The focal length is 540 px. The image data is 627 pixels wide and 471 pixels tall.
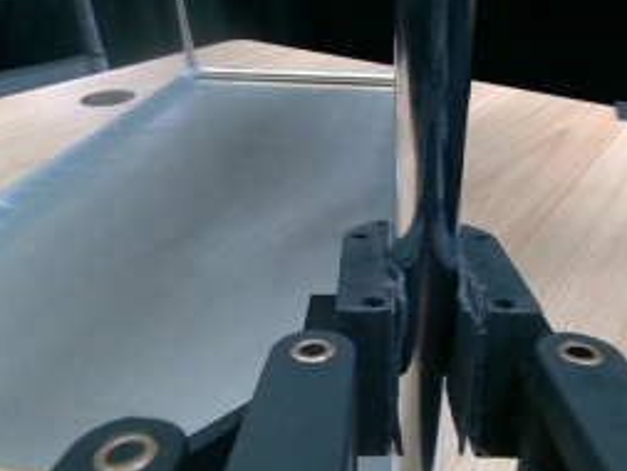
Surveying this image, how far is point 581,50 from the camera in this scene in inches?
37.97

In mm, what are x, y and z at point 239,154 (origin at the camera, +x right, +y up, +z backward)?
(-54, 60, -407)

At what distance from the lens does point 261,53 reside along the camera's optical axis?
0.66 meters

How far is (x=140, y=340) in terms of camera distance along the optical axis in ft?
0.79

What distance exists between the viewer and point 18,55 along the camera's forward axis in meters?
1.78

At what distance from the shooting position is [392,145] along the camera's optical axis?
413 mm

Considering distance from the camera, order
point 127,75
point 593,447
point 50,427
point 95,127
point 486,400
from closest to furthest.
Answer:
point 593,447 < point 486,400 < point 50,427 < point 95,127 < point 127,75

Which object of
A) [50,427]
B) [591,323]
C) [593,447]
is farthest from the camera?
[591,323]

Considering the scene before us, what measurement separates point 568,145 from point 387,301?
0.38 metres

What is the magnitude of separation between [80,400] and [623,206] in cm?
31.1

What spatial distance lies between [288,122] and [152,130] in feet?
0.37

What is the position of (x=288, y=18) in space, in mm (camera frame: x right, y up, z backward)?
(-64, 587, -1469)

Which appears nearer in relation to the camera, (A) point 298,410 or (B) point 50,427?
(A) point 298,410

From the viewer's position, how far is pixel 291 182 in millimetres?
364

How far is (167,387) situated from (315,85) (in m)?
0.40

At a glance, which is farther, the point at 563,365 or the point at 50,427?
the point at 50,427

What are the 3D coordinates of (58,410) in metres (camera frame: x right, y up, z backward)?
(-0.095, -0.066, -0.210)

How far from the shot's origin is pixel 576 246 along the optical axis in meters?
0.28

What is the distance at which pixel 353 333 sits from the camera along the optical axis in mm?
78

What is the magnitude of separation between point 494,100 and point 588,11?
611 mm

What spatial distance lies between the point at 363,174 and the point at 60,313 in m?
0.20

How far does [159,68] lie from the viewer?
0.62 metres

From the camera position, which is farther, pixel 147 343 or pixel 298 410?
pixel 147 343
